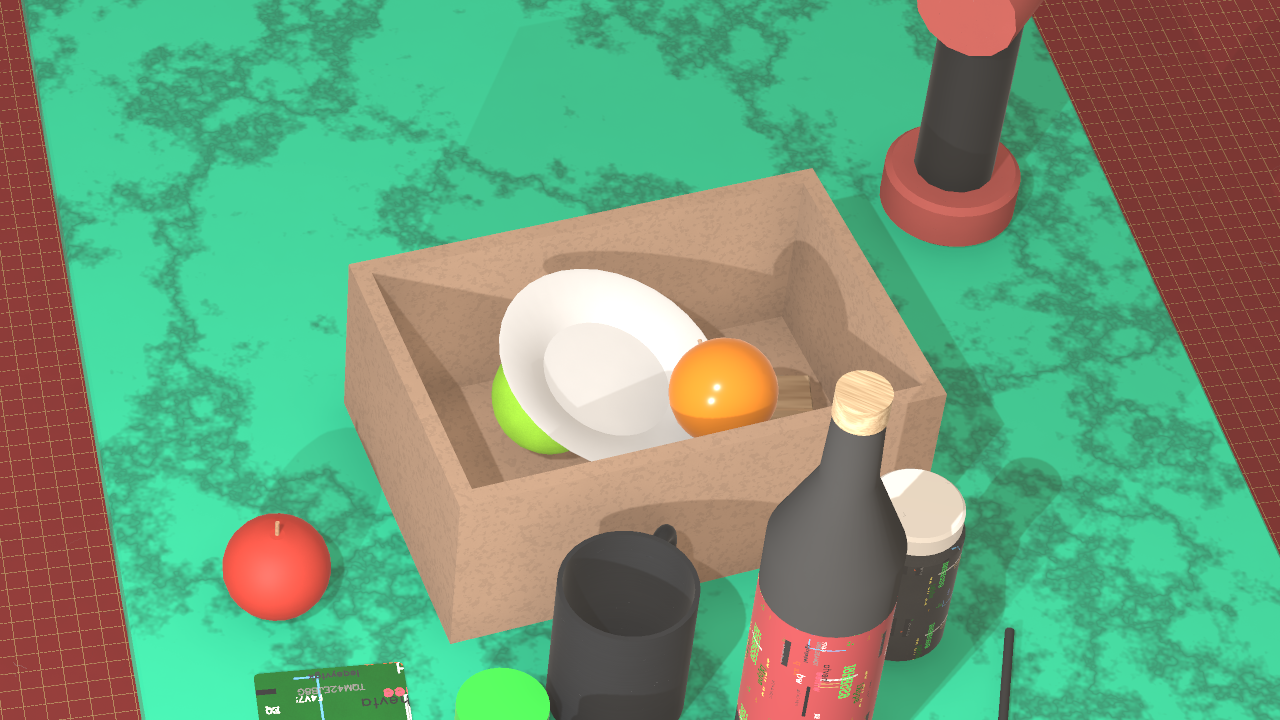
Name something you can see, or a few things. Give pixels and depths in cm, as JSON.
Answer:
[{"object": "mug", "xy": [628, 604], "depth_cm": 203.1}]

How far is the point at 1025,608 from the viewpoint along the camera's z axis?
210.3 cm

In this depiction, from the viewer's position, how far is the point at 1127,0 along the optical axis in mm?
3576

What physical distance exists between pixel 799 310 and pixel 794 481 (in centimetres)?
19.1

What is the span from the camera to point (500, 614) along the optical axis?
6.709ft

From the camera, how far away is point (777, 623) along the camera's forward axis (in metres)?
1.89

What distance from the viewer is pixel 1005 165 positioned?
7.618 ft

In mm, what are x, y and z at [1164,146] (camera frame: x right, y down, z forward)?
(509, -207, 3426)

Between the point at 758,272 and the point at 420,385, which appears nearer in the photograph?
the point at 420,385

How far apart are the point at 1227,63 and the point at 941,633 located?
1579 millimetres

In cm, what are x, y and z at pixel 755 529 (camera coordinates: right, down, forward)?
(6.8, 10.0, 207.8)

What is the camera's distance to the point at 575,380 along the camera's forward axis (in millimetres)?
2081

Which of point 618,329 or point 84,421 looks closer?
point 618,329

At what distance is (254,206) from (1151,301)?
1.921ft

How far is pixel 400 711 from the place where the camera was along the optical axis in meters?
2.01

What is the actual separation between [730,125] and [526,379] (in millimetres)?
385

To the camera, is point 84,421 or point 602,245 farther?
point 84,421

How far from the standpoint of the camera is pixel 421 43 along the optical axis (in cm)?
241.0
